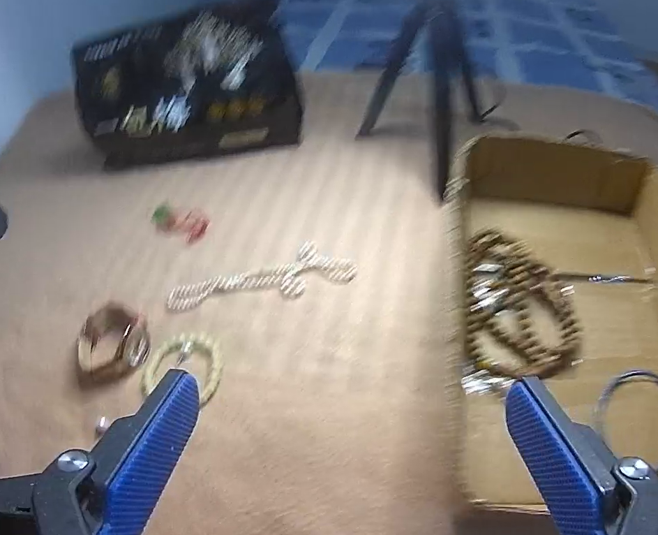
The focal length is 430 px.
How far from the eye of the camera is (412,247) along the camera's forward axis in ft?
1.06

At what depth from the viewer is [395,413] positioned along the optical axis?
244 mm

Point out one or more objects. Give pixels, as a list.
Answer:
- dark bead necklace (518, 309)
- metal bangle (640, 416)

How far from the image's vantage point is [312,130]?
1.432 ft

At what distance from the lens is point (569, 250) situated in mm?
293

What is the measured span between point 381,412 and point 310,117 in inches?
12.98

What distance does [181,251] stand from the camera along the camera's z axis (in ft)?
1.14

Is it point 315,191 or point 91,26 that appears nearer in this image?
point 315,191

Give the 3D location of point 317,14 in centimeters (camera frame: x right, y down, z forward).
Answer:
(-2.7, -47.1, 70.3)

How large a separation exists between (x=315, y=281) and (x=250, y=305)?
1.99 inches

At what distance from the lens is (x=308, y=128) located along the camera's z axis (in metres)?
0.44

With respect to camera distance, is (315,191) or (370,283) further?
(315,191)

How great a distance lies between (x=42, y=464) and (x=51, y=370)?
79mm

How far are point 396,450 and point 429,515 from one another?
0.04 m

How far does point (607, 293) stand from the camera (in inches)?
10.46

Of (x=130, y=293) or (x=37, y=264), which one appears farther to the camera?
(x=37, y=264)

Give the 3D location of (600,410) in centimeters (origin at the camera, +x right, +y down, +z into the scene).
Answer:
(16.5, 8.9, 21.5)

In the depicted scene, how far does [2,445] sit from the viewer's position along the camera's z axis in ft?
0.81
